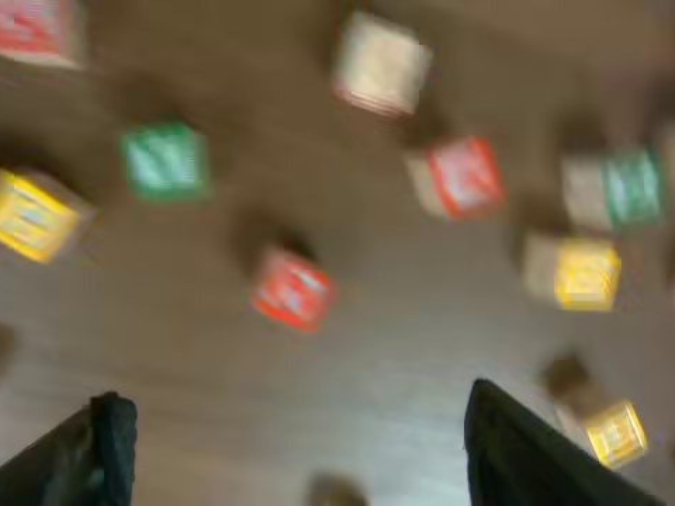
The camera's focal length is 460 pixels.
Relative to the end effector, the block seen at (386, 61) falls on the right.
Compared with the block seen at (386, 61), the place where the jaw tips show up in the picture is lower.
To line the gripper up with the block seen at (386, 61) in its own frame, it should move 4.8cm right and 6.0cm up.
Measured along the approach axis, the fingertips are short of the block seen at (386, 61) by 16.0cm.
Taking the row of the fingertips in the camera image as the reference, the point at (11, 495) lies below it.
